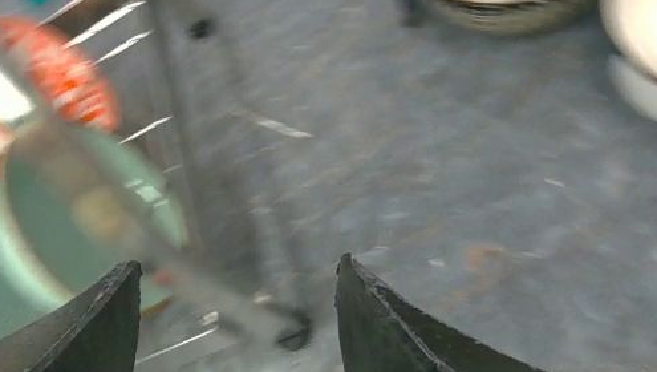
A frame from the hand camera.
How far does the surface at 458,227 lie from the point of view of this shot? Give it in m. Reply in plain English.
The surface at 458,227 appears at a camera distance of 0.327 m.

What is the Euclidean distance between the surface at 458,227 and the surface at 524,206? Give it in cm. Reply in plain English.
A string stretched from the surface at 458,227 to the surface at 524,206 would measure 3.5 cm.

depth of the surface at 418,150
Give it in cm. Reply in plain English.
The distance between the lens and the surface at 418,150 is 35.4 cm.

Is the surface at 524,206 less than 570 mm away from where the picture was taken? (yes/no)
Yes

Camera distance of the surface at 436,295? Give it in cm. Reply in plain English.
The camera is separated from the surface at 436,295 by 31.6 cm.

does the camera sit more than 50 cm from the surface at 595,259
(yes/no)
No

